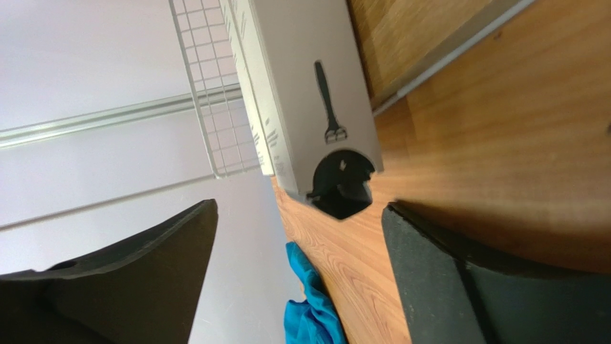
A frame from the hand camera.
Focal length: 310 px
**Question:** lateral delta fingertips to the blue cloth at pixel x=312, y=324
Answer in mm. Answer in a sentence.
**Answer:** Measured sideways from the fingers, the position of the blue cloth is 16mm to the right.

**Question:** Please tell me the depth of the blue cloth as seen from the camera. Answer in mm. Tell me briefly.
**Answer:** Measured from the camera, the blue cloth is 405mm away.

**Question:** Quick one: fingertip distance to the box at pixel x=291, y=35? Answer in mm. Tell me briefly.
**Answer:** Distance from the fingertips to the box at pixel x=291, y=35: 79mm.

